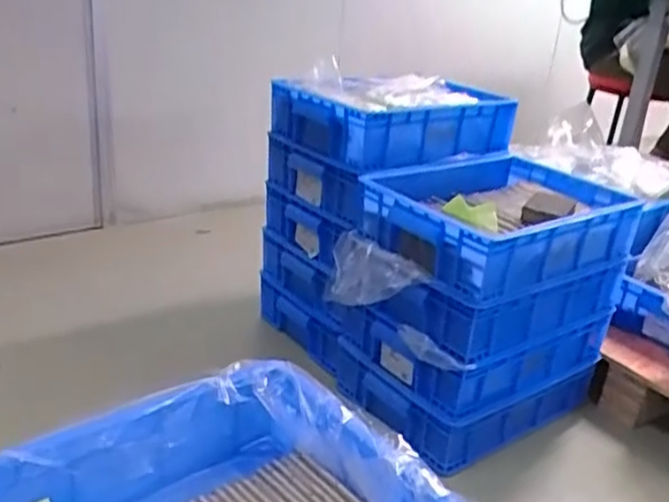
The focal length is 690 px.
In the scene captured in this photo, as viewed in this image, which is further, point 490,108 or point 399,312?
point 490,108

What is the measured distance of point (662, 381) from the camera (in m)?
1.20

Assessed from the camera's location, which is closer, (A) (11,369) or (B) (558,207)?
(B) (558,207)

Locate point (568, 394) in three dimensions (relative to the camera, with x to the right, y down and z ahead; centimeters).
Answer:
(43.8, 26.9, 128.5)

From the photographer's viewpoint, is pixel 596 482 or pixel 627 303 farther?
pixel 627 303

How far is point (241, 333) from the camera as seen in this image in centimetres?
143.3

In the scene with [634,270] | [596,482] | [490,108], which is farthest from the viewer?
[634,270]

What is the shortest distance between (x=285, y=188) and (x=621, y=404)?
0.76m

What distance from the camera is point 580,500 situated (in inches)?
43.04

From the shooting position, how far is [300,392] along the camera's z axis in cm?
74.3

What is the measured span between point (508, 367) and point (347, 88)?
63.9 centimetres

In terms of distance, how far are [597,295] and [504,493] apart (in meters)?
0.37

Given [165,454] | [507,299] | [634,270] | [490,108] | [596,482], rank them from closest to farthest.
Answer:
1. [165,454]
2. [507,299]
3. [596,482]
4. [490,108]
5. [634,270]

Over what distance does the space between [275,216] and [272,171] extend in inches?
3.91

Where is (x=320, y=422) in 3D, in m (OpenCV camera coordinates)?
(-0.015, 0.179, 0.722)

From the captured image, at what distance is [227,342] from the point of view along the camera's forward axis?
4.743 ft

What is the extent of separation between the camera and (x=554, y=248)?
1.04m

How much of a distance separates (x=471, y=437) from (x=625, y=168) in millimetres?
728

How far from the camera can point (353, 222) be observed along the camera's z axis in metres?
1.19

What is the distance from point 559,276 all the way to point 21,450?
79.7 centimetres

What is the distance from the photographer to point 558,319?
112.7 cm

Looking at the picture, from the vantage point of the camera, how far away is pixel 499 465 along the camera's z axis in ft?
3.75

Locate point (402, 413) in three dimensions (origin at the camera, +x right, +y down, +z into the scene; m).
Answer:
(0.114, 0.271, 1.148)
